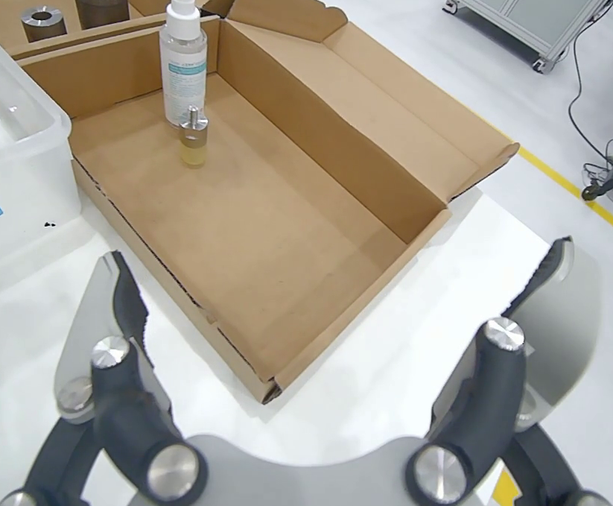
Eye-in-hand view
Pixel column 397, row 2 and pixel column 124, row 187 differ in depth, and the closer of them is pixel column 124, row 187.
From the viewpoint of this photo, pixel column 194, row 280 is 29.5 cm away.
The camera sees pixel column 519, row 200 at a depth of 154.4 cm.
Pixel column 331, row 100 is at a depth of 35.4 cm.
